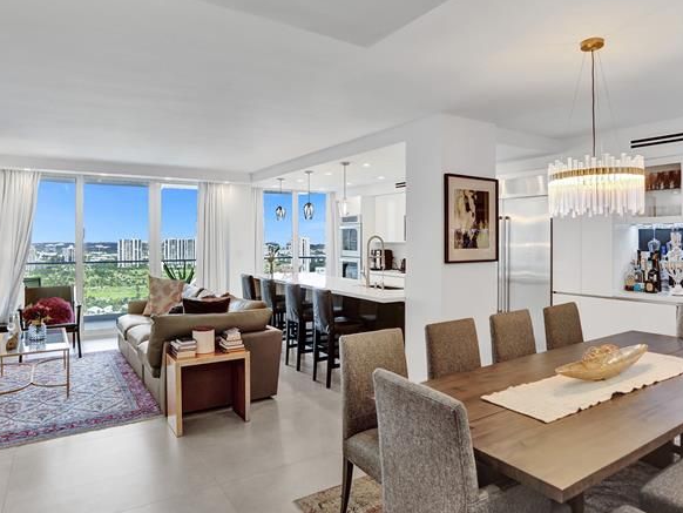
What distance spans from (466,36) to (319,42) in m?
0.86

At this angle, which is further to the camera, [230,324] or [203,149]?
[203,149]

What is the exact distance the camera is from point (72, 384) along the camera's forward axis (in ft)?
15.8

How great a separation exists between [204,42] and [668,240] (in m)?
4.88

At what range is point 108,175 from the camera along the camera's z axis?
6.89 metres

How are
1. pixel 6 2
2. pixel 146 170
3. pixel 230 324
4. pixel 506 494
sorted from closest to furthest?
pixel 506 494
pixel 6 2
pixel 230 324
pixel 146 170

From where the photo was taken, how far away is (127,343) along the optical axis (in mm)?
5521

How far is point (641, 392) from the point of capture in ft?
6.93

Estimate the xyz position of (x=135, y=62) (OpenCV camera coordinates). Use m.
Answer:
(-1.37, -1.30, 3.02)

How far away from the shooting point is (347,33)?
2.47 meters

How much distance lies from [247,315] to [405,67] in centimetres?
252

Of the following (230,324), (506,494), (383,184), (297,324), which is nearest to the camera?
(506,494)

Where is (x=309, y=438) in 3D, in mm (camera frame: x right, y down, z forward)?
(-237, 1363, 3488)

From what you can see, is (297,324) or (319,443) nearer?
(319,443)

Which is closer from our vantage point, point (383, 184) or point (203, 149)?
point (203, 149)

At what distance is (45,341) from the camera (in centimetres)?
476

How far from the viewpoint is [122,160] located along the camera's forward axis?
262 inches

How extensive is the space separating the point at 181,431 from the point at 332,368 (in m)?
1.57

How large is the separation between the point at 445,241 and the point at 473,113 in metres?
1.22

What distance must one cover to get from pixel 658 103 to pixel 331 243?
6.59m

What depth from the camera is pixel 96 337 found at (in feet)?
23.6

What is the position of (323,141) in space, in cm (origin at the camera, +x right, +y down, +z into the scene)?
(-21, -138, 536)

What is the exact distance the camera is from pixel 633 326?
4.39 metres
